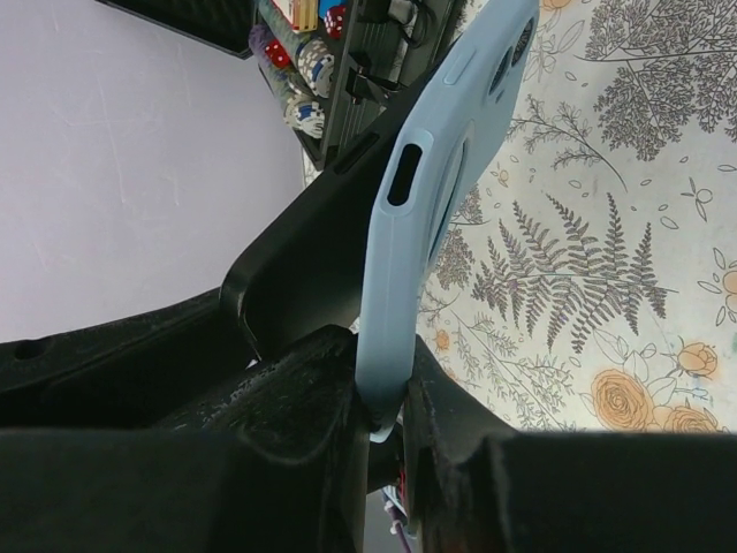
- nearer item, the point at (89,82) vs the point at (726,51): the point at (726,51)
- farther from viewpoint the point at (95,73) vs the point at (509,74): the point at (95,73)
- the point at (549,51) observed depth: 282 millimeters
- the point at (182,105) distance from viewpoint: 667 millimeters
- the point at (586,408) to the point at (726,51) dist: 204 millimeters
